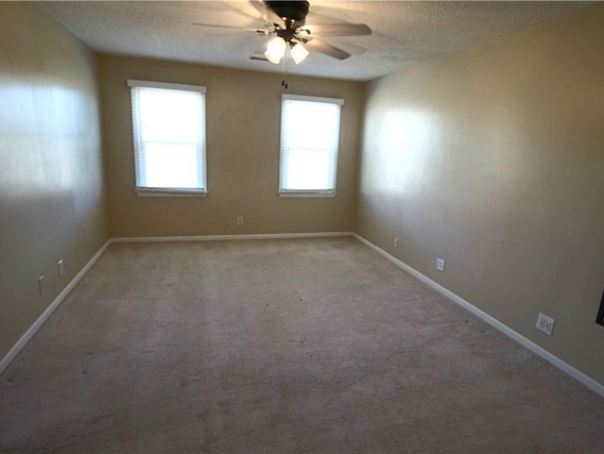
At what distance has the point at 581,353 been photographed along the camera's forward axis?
7.71 ft

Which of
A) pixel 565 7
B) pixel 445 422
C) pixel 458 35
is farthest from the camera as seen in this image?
pixel 458 35

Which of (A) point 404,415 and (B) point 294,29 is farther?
(B) point 294,29

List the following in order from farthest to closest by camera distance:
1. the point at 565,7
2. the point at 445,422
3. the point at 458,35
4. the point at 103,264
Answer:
1. the point at 103,264
2. the point at 458,35
3. the point at 565,7
4. the point at 445,422

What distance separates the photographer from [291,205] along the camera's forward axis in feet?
18.3

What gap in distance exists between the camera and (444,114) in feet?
12.0

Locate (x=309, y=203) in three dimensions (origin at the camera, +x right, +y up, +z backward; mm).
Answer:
(123, 364, -5660)

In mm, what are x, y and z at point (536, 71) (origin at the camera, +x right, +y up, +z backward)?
(1744, 1151, -2618)

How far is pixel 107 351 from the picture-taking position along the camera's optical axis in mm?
2549

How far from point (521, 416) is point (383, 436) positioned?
0.85 m

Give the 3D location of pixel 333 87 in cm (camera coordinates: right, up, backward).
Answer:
(47, 203, -529)

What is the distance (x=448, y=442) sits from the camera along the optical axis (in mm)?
1815

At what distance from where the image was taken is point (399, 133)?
4474 mm

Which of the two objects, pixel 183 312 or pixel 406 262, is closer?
pixel 183 312

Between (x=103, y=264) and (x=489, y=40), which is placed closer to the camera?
(x=489, y=40)

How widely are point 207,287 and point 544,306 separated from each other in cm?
293

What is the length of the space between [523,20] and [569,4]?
33cm

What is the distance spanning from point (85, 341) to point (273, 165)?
11.2 ft

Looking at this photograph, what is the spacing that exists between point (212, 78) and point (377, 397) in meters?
4.37

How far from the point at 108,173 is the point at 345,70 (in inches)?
132

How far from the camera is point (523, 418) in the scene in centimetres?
200

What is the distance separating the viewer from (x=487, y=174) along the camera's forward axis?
123 inches

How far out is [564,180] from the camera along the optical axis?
7.97 feet
